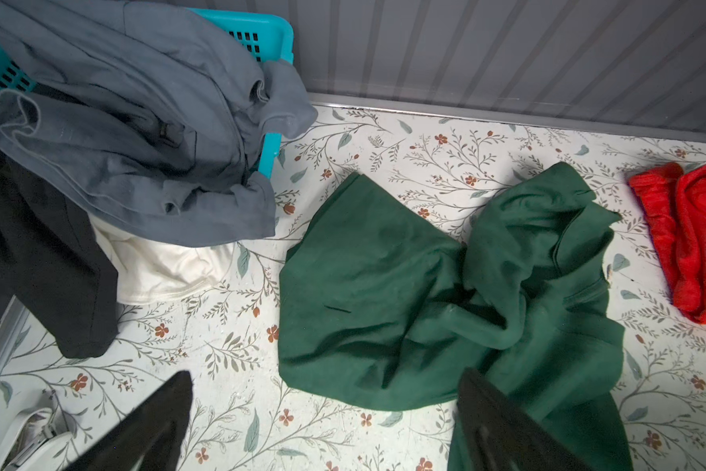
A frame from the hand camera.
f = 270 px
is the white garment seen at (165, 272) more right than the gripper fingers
No.
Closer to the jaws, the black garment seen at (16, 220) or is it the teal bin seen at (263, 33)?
The black garment.
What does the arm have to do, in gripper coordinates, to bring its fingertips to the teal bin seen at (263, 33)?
Left by 0.073 metres, then up by 0.148 metres, then forward by 0.361 metres.
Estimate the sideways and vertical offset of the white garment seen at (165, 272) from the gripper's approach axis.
Left by 0.184 metres, then down by 0.094 metres.
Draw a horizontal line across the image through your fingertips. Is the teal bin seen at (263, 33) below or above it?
Above.
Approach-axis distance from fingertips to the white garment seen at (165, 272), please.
0.205 metres.
